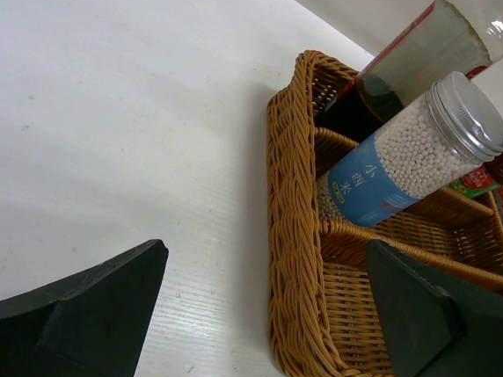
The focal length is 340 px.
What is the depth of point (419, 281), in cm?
9.6
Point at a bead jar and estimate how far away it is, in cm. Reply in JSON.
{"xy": [450, 132], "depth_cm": 19.5}
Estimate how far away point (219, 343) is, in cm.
22.2
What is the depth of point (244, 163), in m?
0.299
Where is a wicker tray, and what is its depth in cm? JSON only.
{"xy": [327, 343], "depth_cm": 19.0}
